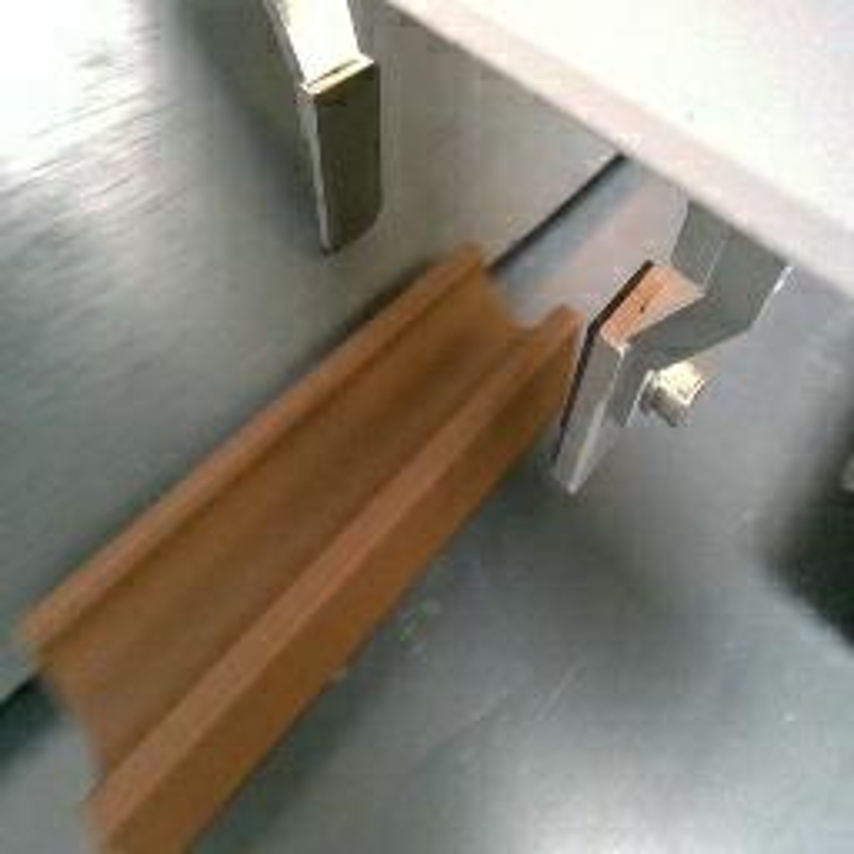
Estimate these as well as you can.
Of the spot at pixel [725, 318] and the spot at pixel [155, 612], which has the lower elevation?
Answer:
The spot at pixel [155, 612]
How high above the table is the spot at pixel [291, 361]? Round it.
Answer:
2 centimeters
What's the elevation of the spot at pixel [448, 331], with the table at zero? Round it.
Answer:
2 centimeters
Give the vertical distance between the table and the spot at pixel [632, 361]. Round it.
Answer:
5 centimeters
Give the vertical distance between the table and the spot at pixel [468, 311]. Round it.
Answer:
2 centimeters
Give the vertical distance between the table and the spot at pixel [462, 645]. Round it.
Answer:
0 centimeters
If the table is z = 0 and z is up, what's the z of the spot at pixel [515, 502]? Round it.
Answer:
0 centimeters
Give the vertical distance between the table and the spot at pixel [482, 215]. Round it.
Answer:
2 centimeters
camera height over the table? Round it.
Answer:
13 centimeters
